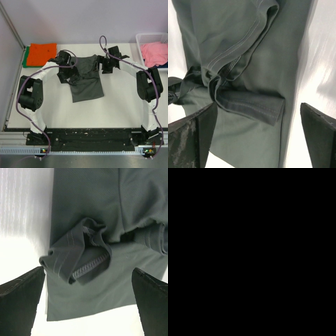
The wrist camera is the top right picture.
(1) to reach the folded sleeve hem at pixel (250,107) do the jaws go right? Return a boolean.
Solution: False
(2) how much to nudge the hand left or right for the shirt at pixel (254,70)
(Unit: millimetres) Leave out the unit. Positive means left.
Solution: 6
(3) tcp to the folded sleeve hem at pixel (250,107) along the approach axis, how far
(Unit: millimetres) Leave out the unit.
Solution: 24
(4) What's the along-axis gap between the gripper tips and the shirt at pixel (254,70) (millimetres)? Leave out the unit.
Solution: 61
